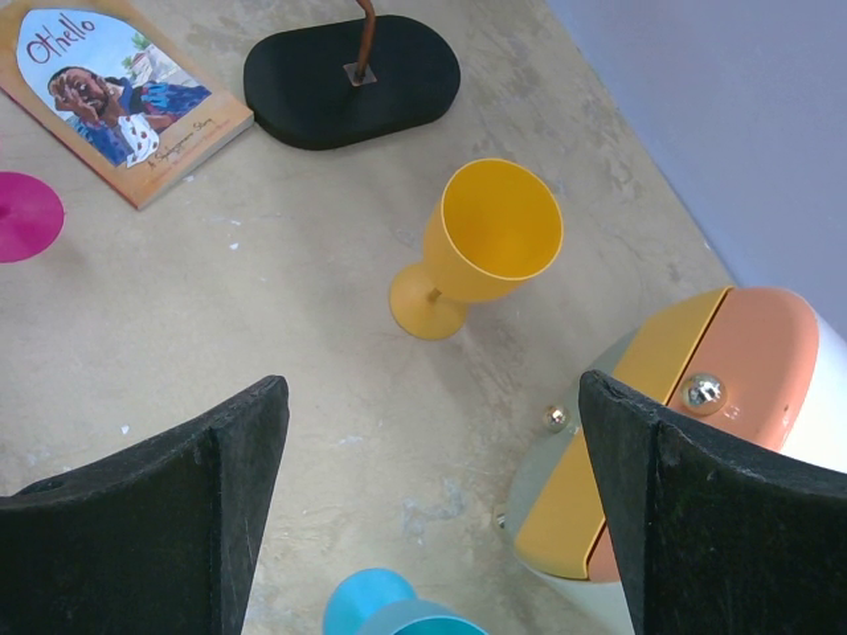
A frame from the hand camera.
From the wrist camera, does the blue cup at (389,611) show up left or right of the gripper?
left

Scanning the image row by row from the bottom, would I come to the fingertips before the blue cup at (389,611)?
no

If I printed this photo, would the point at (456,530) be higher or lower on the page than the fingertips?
lower

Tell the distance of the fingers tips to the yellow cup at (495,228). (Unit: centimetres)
25.1

